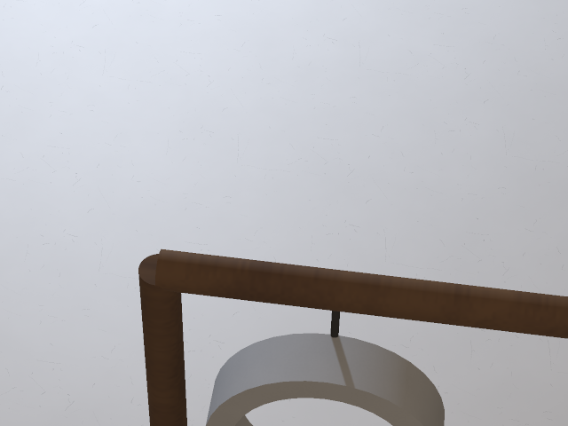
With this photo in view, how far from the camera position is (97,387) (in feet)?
3.902

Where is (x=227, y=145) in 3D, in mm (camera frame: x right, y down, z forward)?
(-46, -55, 1356)

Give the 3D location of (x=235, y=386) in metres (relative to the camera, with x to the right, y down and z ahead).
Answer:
(-0.019, 0.069, 0.668)

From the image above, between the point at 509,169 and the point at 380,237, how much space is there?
0.131 metres

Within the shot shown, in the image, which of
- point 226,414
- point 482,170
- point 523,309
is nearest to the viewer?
point 523,309

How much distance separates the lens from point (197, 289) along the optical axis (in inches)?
25.36

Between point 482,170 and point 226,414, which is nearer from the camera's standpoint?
point 226,414

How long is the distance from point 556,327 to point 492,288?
0.028 meters

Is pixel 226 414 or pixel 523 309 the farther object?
pixel 226 414

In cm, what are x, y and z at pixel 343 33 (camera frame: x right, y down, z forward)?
(5.2, -15.6, 145.1)

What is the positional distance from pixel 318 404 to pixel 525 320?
563 millimetres

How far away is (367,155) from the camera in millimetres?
1350

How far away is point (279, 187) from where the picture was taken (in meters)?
1.325

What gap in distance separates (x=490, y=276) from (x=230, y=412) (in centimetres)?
62.0

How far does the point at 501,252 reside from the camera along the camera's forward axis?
1282mm

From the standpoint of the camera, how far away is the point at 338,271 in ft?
2.110

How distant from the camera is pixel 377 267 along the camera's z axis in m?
1.270

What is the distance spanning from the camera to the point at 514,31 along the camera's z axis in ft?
4.776

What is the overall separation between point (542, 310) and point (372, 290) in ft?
0.213

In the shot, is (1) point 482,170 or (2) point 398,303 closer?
(2) point 398,303

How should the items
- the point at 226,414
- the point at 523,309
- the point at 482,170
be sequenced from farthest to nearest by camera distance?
the point at 482,170
the point at 226,414
the point at 523,309

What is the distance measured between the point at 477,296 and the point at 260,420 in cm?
55.8

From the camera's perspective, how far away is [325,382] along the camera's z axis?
2.132 feet
